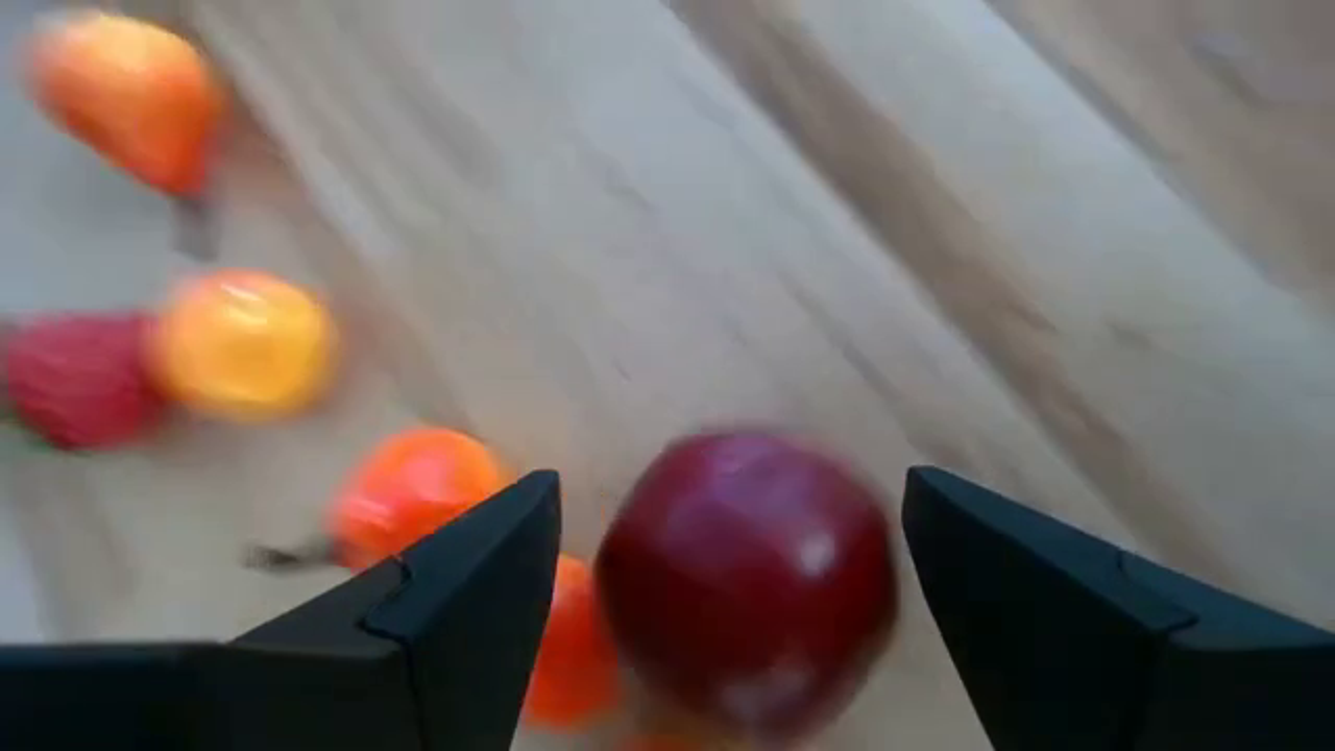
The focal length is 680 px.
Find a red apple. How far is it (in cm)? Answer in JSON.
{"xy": [745, 574], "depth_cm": 9.7}
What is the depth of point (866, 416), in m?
0.128
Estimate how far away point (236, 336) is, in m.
0.133
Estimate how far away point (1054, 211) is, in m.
0.122
